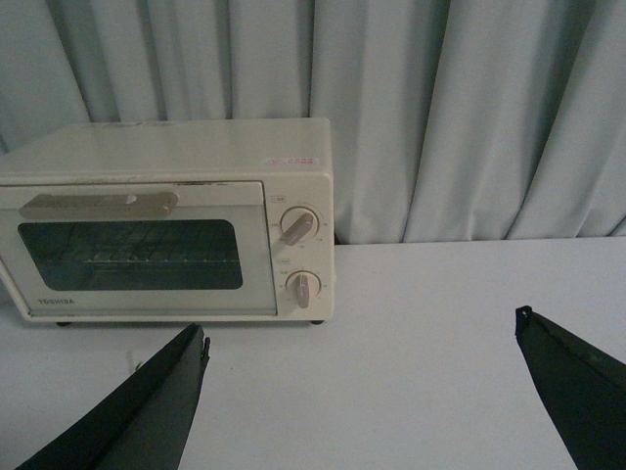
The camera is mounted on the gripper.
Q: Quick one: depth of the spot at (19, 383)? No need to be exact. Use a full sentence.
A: The spot at (19, 383) is at a depth of 0.41 m.
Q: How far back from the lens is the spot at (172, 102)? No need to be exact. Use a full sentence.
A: The spot at (172, 102) appears at a camera distance of 0.50 m.
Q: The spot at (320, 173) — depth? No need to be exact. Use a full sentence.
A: The distance from the camera to the spot at (320, 173) is 0.35 m.
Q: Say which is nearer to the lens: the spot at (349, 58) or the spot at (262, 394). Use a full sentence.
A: Of the spot at (349, 58) and the spot at (262, 394), the shallower in depth is the spot at (262, 394).
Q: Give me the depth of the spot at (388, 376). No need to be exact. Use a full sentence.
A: The spot at (388, 376) has a depth from the camera of 0.41 m.
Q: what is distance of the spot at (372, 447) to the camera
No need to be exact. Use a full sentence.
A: The spot at (372, 447) is at a depth of 0.34 m.
